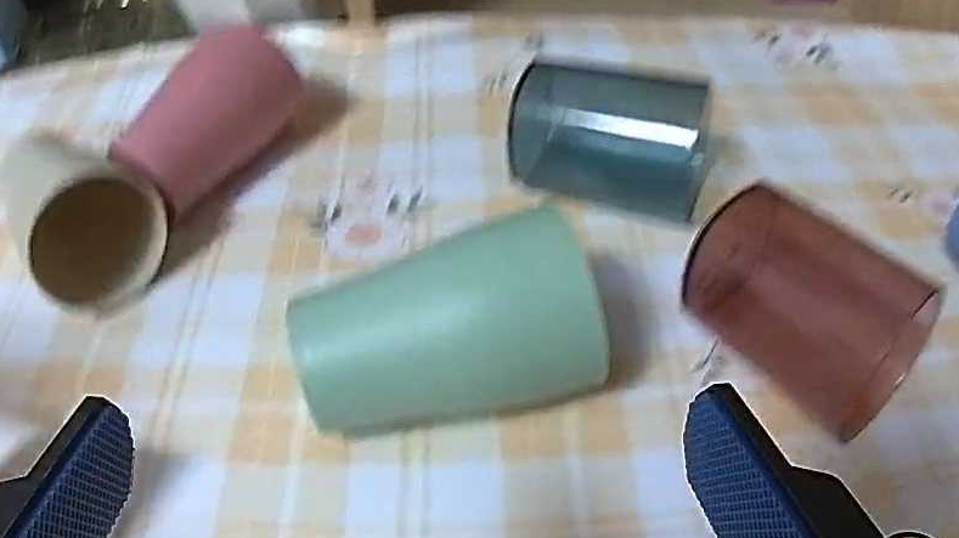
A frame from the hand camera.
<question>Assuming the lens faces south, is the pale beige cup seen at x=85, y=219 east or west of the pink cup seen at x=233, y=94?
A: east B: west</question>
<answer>A</answer>
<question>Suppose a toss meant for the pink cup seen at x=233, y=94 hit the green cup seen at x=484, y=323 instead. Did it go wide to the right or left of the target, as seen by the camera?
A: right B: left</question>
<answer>A</answer>
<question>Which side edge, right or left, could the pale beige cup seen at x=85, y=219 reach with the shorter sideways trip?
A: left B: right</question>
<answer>A</answer>
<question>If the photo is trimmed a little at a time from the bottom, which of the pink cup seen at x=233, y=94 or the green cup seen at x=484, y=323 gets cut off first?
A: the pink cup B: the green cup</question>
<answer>B</answer>
